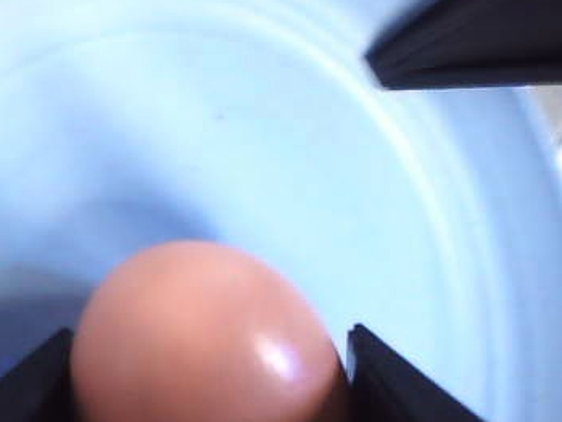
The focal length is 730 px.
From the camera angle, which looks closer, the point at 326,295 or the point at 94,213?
the point at 94,213

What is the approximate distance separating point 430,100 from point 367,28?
0.090 feet

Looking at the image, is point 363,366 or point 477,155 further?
point 477,155

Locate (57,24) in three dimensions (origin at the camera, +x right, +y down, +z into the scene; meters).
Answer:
(-0.044, -0.036, 0.139)

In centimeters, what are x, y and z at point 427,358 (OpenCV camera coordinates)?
(3.6, 3.6, 18.7)

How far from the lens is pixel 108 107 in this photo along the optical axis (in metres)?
0.148

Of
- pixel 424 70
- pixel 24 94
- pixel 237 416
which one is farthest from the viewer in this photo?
pixel 424 70

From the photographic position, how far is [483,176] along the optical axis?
0.189m

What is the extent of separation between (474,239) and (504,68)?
5.5 centimetres

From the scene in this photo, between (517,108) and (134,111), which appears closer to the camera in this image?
(134,111)

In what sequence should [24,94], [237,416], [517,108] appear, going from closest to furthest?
[237,416] < [24,94] < [517,108]

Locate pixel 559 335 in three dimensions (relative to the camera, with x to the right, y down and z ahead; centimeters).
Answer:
(6.6, 3.0, 18.4)

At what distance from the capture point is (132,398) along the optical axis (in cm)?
9.9

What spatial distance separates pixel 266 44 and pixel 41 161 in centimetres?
5.9

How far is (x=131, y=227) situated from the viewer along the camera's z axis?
151mm

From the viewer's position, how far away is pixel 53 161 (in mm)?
142

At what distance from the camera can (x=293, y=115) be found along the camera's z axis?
0.569 feet

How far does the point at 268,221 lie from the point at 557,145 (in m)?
0.216

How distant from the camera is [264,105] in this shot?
0.169 meters

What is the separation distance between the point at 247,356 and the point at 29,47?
77mm

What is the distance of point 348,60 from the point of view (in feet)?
0.569

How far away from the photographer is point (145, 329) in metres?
0.101
